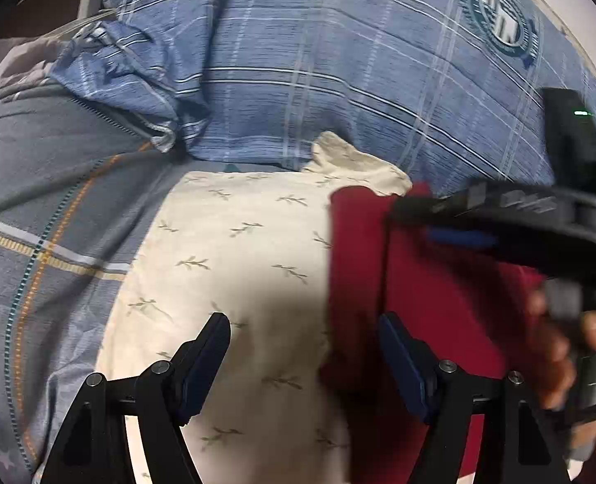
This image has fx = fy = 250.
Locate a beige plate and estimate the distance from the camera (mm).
Not visible.
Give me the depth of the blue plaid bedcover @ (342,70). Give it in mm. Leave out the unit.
228
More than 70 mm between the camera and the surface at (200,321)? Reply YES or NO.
YES.
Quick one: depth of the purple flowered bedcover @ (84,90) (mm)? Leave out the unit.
Not in the image.
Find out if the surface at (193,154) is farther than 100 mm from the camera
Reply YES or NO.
YES.
